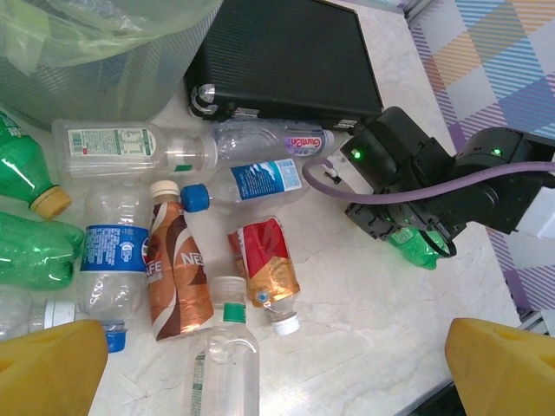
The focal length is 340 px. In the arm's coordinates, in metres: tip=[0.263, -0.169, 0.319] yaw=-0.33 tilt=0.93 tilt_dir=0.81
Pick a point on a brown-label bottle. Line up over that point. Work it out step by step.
Brown-label bottle: at (178, 288)
Where the gripper would land: (129, 338)
Offset right in the image ≈ 0.029 m
Offset up in the image ≈ 0.044 m
Image right, in the arm's axes = (cos(yaw), sin(yaw)) = (cos(-0.33), sin(-0.33)) = (0.946, -0.324)
Image up, in the arm's axes = (-sin(yaw), cos(yaw)) = (0.324, 0.946)
Move = offset right * image right + offset up * image up = 0.029 * (0.946, -0.324) + 0.044 * (0.324, 0.946) = (0.042, 0.032) m
Goal = tip + move = (0.263, -0.169) + (0.042, 0.032) = (0.305, -0.137) m
Distance to move = sqrt(0.042^2 + 0.032^2) = 0.053 m
Lined up to begin with (within 0.02 m)? 0.053 >= 0.02, so no
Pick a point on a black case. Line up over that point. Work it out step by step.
Black case: at (274, 58)
Where the gripper would land: (129, 338)
Offset right in the image ≈ 0.124 m
Offset up in the image ≈ 0.347 m
Image right, in the arm's axes = (cos(yaw), sin(yaw)) = (cos(-0.33), sin(-0.33)) = (0.946, -0.324)
Image up, in the arm's axes = (-sin(yaw), cos(yaw)) = (0.324, 0.946)
Move = offset right * image right + offset up * image up = 0.124 * (0.946, -0.324) + 0.347 * (0.324, 0.946) = (0.230, 0.288) m
Goal = tip + move = (0.263, -0.169) + (0.230, 0.288) = (0.493, 0.119) m
Distance to move = sqrt(0.230^2 + 0.288^2) = 0.369 m
Lined up to begin with (within 0.02 m)? 0.369 >= 0.02, so no
